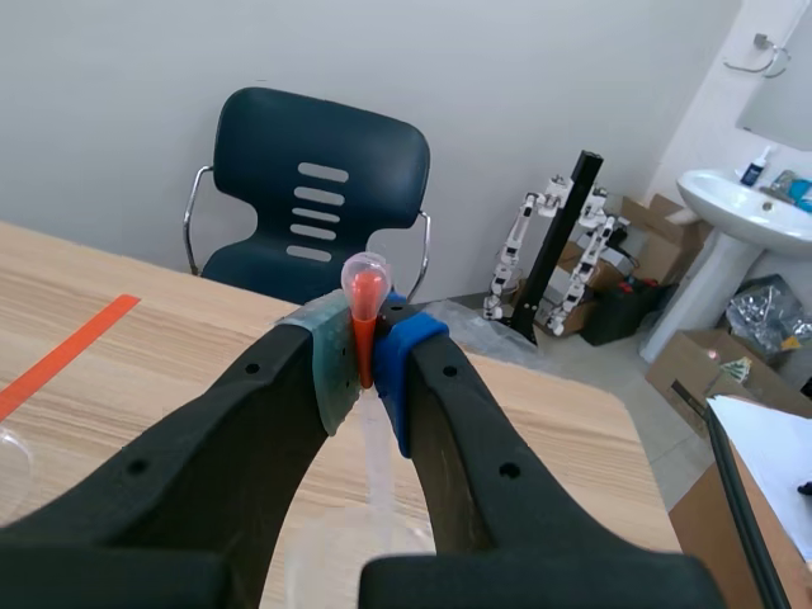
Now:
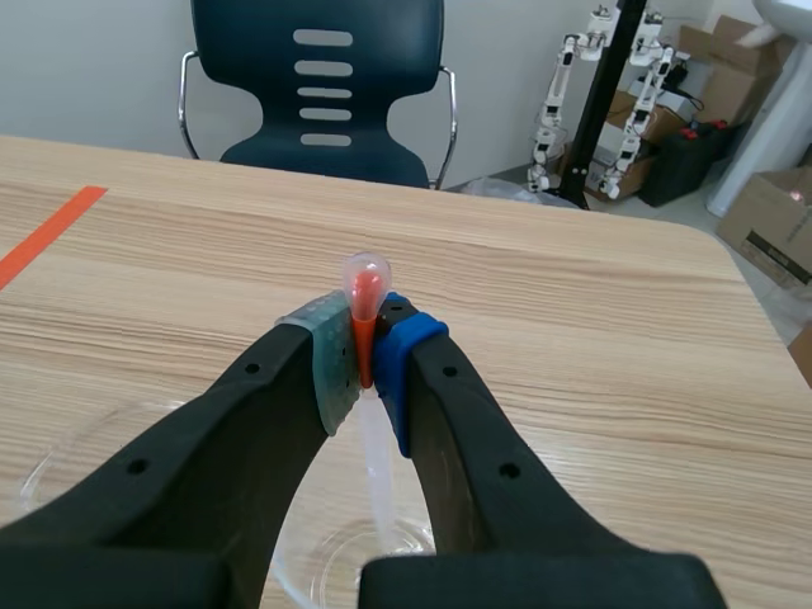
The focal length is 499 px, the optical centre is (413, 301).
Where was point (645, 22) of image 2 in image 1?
[593, 194]
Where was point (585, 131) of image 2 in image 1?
[538, 273]
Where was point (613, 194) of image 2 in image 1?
[558, 331]
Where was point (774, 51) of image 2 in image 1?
[696, 230]
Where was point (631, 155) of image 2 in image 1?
[575, 299]
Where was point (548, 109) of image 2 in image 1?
[508, 250]
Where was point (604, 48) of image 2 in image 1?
[558, 209]
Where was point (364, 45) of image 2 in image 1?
[358, 183]
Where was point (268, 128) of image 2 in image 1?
[259, 236]
